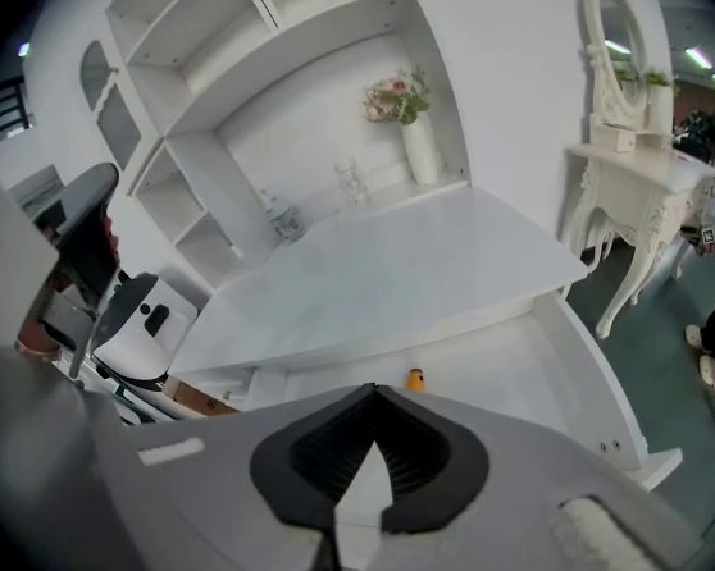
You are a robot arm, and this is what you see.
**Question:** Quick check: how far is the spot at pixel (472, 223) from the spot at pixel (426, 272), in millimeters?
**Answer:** Close to 151 millimetres.

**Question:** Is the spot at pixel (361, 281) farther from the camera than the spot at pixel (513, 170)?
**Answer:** no

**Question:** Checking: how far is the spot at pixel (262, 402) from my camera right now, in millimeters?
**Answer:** It's 333 millimetres away.

